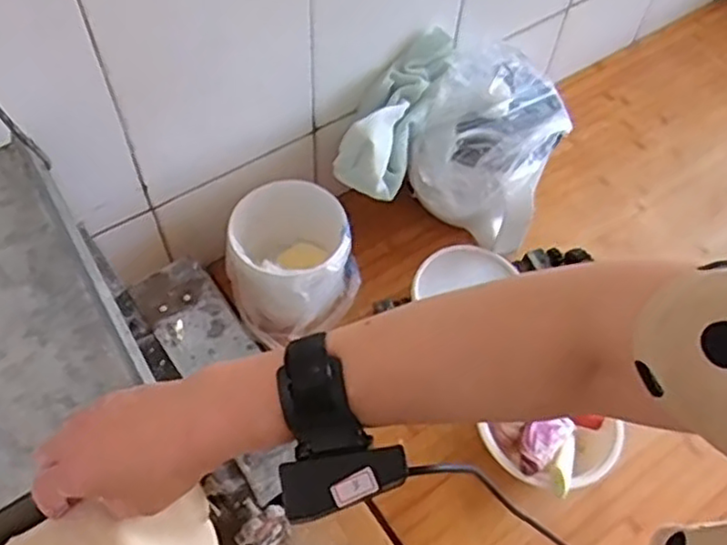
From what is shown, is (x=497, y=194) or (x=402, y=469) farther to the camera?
(x=497, y=194)

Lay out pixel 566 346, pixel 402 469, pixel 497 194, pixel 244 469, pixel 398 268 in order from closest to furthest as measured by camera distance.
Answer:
pixel 566 346, pixel 402 469, pixel 244 469, pixel 497 194, pixel 398 268

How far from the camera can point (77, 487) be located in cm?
40.2

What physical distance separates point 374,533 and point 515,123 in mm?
460

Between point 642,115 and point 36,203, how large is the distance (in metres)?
0.86

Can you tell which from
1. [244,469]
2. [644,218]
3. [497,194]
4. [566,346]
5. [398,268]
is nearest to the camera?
[566,346]

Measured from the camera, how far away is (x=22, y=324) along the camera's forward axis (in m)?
0.50

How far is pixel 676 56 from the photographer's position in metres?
1.11

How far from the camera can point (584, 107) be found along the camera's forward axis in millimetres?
1024

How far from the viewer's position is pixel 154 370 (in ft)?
1.58

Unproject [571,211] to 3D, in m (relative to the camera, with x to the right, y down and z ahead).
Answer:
(0.275, -0.080, 0.922)

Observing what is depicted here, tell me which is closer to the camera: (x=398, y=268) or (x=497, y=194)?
(x=497, y=194)

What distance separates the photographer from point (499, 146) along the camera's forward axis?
75.0 centimetres

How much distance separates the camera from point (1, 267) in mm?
507

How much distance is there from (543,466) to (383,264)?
1.036 feet

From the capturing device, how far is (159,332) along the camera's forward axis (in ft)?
1.64

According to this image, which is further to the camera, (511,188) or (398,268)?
(398,268)

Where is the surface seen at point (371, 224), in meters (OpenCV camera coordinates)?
(0.010, -0.061, 0.876)

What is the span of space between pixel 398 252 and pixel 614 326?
22.25 inches

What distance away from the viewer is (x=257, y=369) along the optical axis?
1.239ft

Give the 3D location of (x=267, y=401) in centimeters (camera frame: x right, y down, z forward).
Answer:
(-5.2, 7.0, 37.2)

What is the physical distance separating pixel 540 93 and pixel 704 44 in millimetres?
499

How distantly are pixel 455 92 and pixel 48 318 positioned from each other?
0.48m
